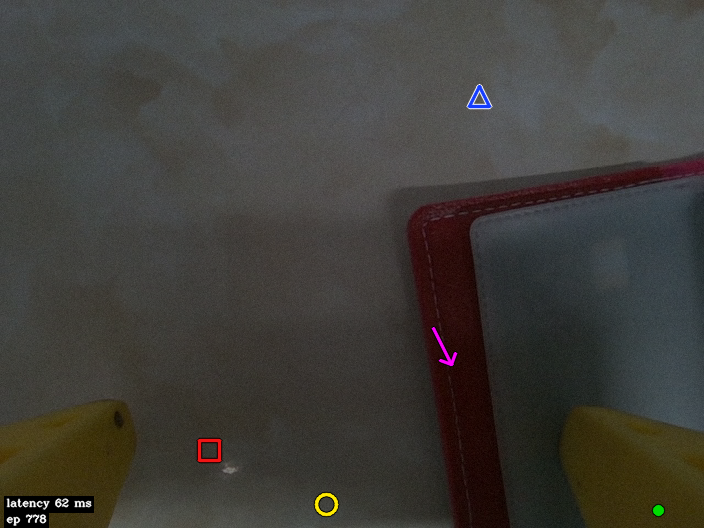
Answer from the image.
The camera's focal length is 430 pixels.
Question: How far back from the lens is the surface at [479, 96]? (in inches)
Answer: 3.8 in

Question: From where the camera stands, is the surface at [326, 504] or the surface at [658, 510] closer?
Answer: the surface at [658, 510]

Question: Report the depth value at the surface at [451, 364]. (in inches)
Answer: 3.9 in

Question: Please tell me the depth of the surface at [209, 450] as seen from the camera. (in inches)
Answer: 4.0 in

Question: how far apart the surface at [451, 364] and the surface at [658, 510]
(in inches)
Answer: 1.7 in

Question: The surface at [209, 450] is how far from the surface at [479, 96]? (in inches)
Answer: 4.1 in

